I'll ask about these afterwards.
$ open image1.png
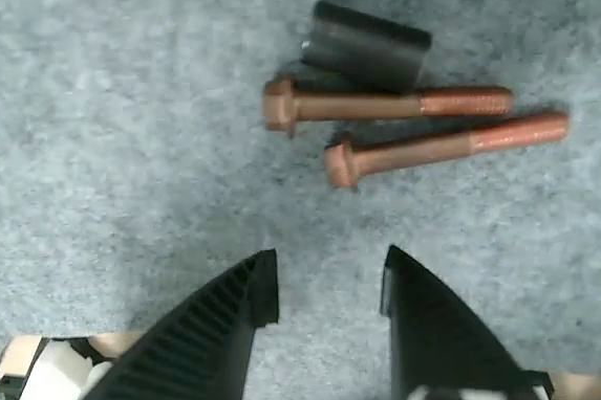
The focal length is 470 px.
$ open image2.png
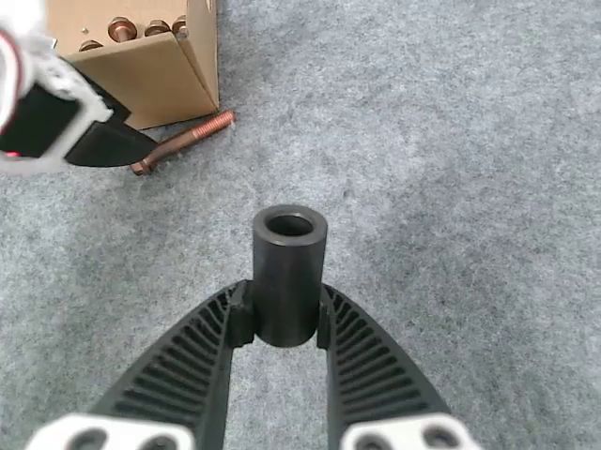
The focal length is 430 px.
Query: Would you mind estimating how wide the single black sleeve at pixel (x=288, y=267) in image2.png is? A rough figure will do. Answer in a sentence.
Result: It's about 2cm across.
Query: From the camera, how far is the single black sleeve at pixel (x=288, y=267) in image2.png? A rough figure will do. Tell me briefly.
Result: About 11cm from the camera.
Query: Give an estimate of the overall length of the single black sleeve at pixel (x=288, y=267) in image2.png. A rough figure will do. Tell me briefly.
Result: Estimated 4cm.
